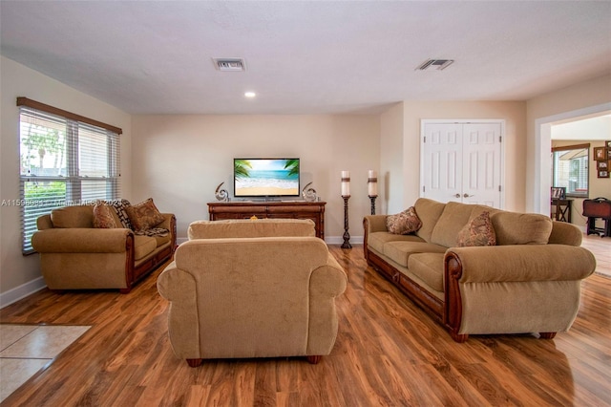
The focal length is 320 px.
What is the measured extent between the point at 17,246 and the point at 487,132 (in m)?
6.33

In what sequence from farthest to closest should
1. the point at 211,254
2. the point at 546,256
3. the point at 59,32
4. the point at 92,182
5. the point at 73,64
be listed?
the point at 92,182 > the point at 73,64 > the point at 59,32 > the point at 546,256 > the point at 211,254

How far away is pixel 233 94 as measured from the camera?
447 cm

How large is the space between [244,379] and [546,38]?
11.9 ft

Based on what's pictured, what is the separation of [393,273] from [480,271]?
1.36m

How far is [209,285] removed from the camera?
188 centimetres

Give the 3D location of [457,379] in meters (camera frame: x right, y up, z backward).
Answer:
(0.89, -1.03, -1.88)

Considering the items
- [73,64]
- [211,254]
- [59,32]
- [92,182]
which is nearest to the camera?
[211,254]

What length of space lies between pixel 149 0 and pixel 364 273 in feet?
11.4

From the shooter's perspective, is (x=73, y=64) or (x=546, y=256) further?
(x=73, y=64)

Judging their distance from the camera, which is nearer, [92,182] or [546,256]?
[546,256]

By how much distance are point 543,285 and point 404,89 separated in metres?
2.99

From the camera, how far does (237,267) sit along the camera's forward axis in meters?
1.86

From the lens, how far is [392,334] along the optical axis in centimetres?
245

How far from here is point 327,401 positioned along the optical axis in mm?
1693

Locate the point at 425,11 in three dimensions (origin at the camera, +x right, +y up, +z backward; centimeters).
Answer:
(87, 139, -236)

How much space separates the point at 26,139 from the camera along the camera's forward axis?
3.41 metres

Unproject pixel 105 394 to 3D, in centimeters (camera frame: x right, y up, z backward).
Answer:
(-109, -104, -177)

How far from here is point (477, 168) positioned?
517 centimetres

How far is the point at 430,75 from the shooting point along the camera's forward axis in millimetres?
3791

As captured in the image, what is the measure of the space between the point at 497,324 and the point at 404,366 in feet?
2.65

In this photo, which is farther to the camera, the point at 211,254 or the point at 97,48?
the point at 97,48

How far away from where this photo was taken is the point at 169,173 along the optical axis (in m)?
5.85
